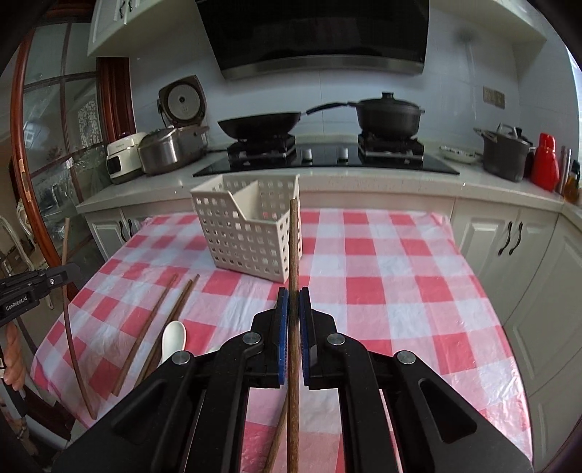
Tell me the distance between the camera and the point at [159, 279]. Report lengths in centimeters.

Estimated at 36.9 centimetres.

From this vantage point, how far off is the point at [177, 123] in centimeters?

Somewhere near 95.6 centimetres.

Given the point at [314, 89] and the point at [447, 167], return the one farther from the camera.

The point at [314, 89] is deeper.

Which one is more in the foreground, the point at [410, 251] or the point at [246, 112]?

The point at [410, 251] is closer.

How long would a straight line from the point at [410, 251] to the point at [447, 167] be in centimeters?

~36.7 centimetres

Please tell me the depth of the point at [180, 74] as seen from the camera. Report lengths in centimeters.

86.5 centimetres, roughly.

